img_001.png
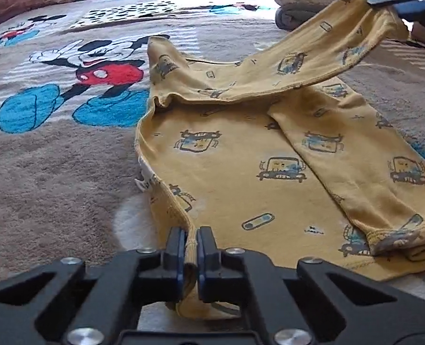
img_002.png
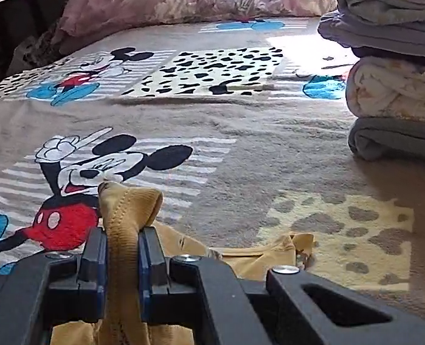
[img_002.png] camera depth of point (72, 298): 9 cm
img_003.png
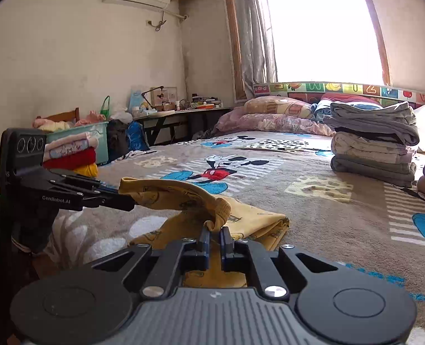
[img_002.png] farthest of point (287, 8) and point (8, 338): point (287, 8)
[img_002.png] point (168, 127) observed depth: 63 cm
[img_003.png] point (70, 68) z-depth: 134 cm
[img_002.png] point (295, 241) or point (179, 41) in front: point (295, 241)
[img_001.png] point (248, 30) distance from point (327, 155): 38 cm
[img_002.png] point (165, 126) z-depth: 64 cm
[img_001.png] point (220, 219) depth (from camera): 19 cm
